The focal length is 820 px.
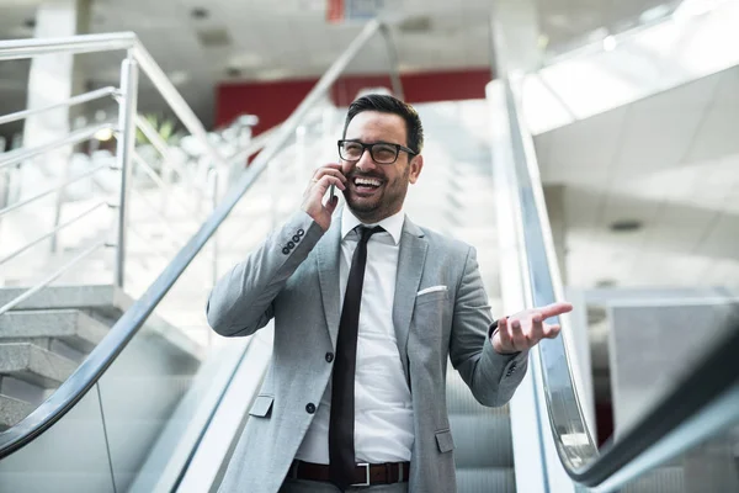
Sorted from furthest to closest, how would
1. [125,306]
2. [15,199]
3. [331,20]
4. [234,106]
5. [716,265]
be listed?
1. [234,106]
2. [716,265]
3. [331,20]
4. [15,199]
5. [125,306]

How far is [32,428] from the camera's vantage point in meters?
1.89

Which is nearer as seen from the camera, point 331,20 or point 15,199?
point 15,199

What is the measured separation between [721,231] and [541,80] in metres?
4.13

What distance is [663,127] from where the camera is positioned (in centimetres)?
792

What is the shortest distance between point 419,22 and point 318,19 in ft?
5.03

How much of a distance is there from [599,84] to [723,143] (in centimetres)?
160

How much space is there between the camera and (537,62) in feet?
26.4

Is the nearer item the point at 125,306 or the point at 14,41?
the point at 14,41

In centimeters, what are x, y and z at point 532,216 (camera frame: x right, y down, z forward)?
(72, -13, 361)

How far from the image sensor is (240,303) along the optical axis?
1758 millimetres

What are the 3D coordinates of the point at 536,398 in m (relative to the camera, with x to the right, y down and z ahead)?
(0.62, 0.56, 3.04)

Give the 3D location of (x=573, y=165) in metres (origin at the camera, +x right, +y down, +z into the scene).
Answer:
(2.16, -0.85, 8.69)

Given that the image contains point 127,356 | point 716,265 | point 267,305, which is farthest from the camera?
point 716,265

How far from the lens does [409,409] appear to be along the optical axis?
5.81ft

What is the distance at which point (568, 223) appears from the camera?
10.4 m

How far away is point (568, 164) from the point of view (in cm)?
865

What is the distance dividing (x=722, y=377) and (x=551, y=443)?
200cm

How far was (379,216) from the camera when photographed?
1.95 meters

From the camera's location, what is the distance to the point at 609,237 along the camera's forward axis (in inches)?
435

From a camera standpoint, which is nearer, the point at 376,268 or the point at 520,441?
the point at 376,268

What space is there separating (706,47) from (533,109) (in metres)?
1.59

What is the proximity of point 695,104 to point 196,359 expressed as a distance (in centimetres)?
594
